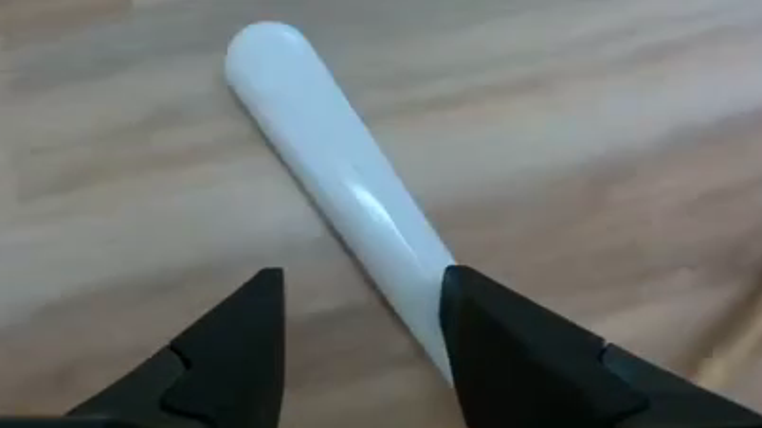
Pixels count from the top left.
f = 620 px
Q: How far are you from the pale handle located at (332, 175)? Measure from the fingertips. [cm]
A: 2.3
